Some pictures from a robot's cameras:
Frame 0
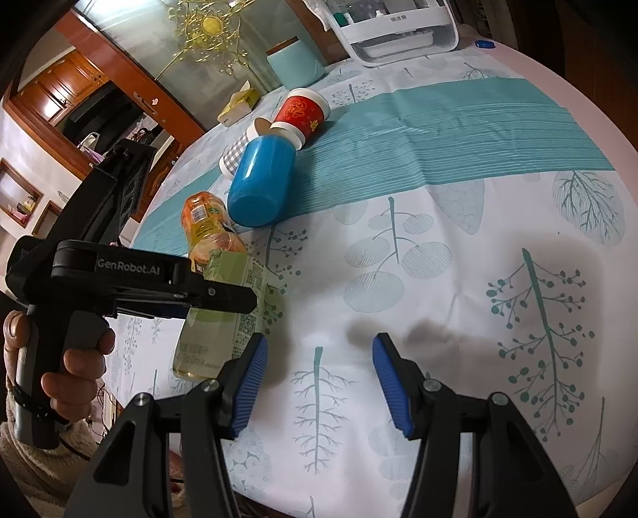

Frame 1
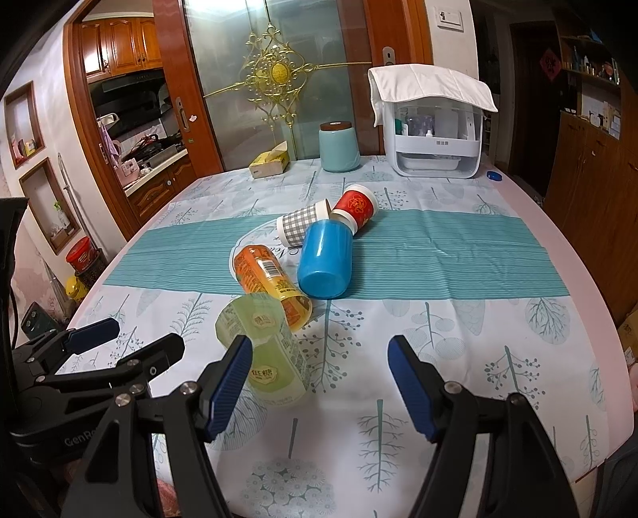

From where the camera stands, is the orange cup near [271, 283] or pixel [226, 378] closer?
pixel [226, 378]
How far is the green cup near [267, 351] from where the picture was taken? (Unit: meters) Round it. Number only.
0.16
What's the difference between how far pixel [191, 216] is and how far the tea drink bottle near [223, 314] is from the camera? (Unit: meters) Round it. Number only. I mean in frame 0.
0.09
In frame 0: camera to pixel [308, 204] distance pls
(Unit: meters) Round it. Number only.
0.25
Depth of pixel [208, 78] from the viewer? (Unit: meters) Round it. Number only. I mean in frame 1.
0.59
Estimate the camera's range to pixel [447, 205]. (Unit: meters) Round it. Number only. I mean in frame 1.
0.45
